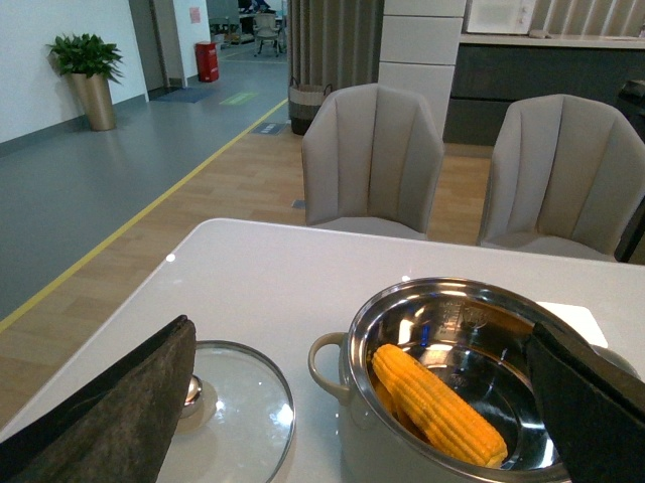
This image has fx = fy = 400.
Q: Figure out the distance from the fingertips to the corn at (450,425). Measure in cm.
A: approximately 29.5 cm
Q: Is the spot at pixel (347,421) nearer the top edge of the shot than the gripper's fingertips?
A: no
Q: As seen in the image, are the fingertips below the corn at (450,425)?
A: no
